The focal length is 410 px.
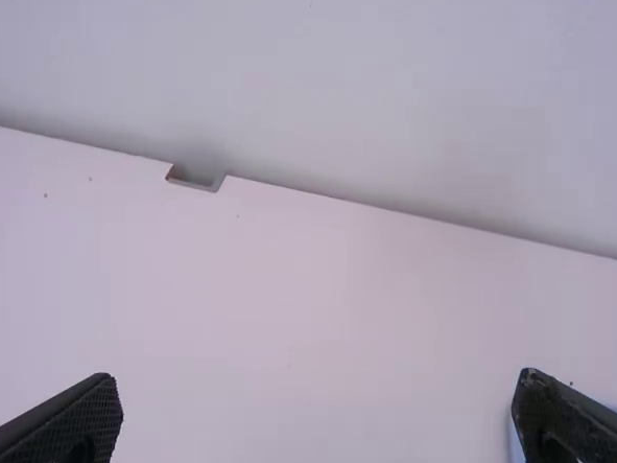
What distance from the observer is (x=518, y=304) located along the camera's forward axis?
1.316 feet

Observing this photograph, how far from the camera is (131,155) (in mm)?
500

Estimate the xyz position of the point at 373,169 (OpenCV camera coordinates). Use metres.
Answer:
(0.073, -0.069, 0.462)

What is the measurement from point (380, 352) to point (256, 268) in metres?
0.144

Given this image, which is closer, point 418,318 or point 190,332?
point 190,332

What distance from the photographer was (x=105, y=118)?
50.0 centimetres

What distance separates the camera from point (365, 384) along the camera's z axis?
0.340m

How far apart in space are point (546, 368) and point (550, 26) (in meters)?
0.286

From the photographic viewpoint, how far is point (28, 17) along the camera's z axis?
42.2cm

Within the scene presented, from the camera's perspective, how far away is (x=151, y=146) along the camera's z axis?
1.695ft

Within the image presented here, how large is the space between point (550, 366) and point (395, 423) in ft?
0.520

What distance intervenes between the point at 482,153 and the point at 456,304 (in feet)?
0.508

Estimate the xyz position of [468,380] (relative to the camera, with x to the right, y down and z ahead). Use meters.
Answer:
(0.138, 0.129, 0.348)

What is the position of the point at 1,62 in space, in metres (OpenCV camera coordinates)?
(-0.351, -0.194, 0.474)

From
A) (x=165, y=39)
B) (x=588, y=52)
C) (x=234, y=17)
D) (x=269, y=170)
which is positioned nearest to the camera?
(x=588, y=52)

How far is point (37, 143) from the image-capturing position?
499mm

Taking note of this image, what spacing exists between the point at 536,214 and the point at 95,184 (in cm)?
49.6

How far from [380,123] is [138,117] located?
0.283m

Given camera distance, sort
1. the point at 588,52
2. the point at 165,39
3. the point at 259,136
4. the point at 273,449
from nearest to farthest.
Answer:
the point at 273,449, the point at 588,52, the point at 165,39, the point at 259,136

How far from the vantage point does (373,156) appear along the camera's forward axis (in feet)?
1.471

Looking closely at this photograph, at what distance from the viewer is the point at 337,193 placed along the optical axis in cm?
50.1

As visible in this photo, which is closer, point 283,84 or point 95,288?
point 95,288

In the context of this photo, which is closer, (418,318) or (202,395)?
(202,395)
